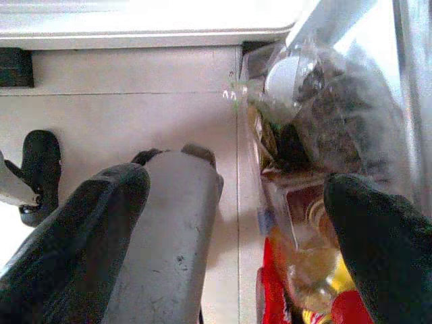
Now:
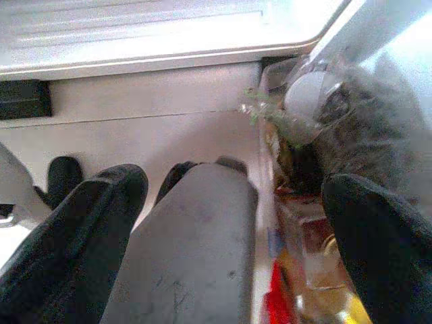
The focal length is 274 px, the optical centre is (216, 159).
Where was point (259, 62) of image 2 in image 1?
[240, 46]
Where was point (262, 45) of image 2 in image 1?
[245, 29]
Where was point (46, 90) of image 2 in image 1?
[27, 59]
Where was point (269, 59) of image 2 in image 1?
[249, 44]
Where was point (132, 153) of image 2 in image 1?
[112, 129]
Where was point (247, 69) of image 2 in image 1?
[228, 52]
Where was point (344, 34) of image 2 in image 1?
[317, 15]
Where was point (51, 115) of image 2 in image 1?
[31, 85]
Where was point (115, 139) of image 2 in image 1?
[96, 114]
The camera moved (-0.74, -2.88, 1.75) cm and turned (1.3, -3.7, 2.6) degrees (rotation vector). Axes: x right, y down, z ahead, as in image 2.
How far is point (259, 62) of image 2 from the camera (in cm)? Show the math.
Same point in image 1: (240, 46)
Lens distortion: small
With the camera's turn undone = (240, 46) rotated by (-1.3, 3.7, -2.6) degrees = (253, 51)
Shift in y = 51 - 62 = -11 px
Pixels from centre = 51 - 159 = -108 px
Depth = (focal length × move down - pixels from centre × move ahead) / shift = (274 × (-2.88) - (-108) × 1.75) / (-11) = (-789.12 - (-189)) / (-11) = -600.12 / (-11) = 54.6 cm
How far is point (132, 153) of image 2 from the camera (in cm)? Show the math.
Same point in image 1: (112, 129)
Lens distortion: small
With the camera's turn undone = (112, 129) rotated by (-1.3, 3.7, -2.6) degrees = (131, 140)
Shift in y = 140 - 153 = -13 px
Pixels from centre = 140 - 159 = -19 px
Depth = (focal length × move down - pixels from centre × move ahead) / shift = (274 × (-2.88) - (-19) × 1.75) / (-13) = (-789.12 - (-33.25)) / (-13) = -755.87 / (-13) = 58.1 cm
